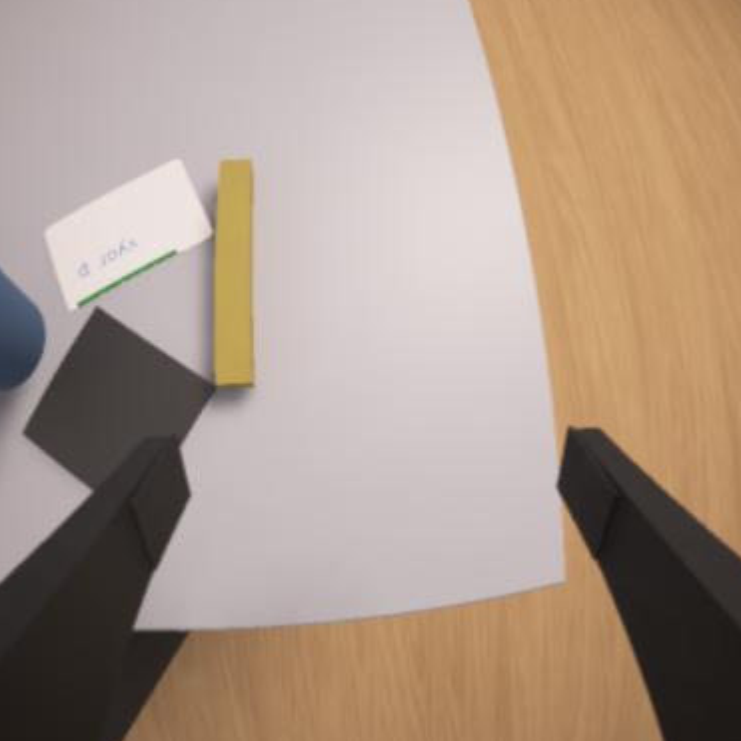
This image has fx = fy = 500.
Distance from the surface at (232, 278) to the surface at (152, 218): 6.5 centimeters
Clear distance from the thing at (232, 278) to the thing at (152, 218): 0.5 centimeters
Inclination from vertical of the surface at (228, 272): 90°
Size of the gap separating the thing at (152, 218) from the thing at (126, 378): 0.5 centimeters
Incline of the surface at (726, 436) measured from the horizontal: 0°
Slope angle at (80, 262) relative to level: 0°
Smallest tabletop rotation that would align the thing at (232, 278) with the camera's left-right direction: 86°
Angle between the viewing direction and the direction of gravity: 11°
